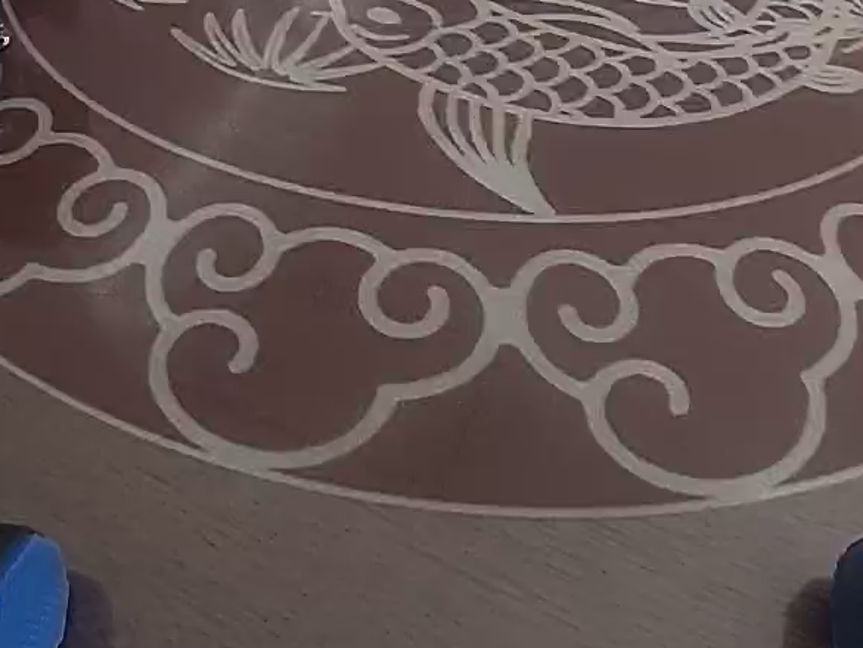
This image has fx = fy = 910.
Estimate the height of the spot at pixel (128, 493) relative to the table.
About 0.0 cm.
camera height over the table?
About 11.5 cm.
